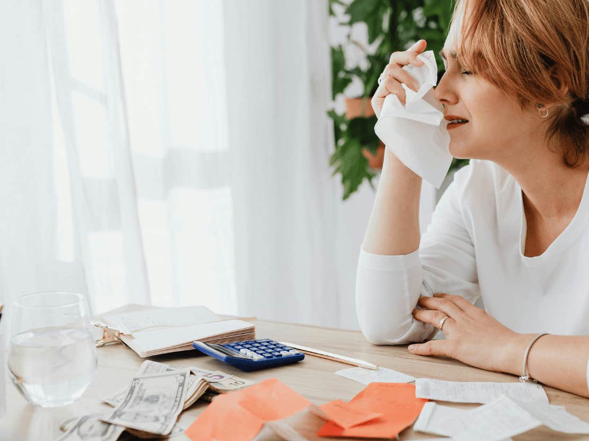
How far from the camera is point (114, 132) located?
2019 mm

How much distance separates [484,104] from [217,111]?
1.39m

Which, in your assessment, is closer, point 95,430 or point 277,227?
point 95,430

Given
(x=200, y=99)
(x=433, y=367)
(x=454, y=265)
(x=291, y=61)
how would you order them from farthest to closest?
1. (x=291, y=61)
2. (x=200, y=99)
3. (x=454, y=265)
4. (x=433, y=367)

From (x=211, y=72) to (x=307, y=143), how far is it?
650 mm

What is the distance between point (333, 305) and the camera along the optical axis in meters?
3.18

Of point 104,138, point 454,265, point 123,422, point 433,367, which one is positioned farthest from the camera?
point 104,138

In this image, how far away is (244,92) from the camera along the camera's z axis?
8.81 ft

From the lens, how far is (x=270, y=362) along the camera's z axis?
114cm

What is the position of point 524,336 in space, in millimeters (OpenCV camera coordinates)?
(352, 178, 1089)

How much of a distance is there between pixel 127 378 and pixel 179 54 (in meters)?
1.48

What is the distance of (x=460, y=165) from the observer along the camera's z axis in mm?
2823

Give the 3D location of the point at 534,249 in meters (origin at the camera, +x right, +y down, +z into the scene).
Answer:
(0.47, 0.06, 1.38)

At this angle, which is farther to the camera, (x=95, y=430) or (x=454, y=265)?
(x=454, y=265)

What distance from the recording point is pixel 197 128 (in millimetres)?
2449

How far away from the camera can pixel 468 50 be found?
4.23 feet

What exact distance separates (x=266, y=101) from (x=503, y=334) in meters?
1.85

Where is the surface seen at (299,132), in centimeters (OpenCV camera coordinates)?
(2, -36, 301)

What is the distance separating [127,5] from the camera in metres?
2.16

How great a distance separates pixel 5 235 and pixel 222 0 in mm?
1234

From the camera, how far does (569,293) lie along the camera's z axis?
4.23ft

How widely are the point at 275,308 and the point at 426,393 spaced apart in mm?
1914

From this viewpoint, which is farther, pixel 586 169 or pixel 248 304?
pixel 248 304
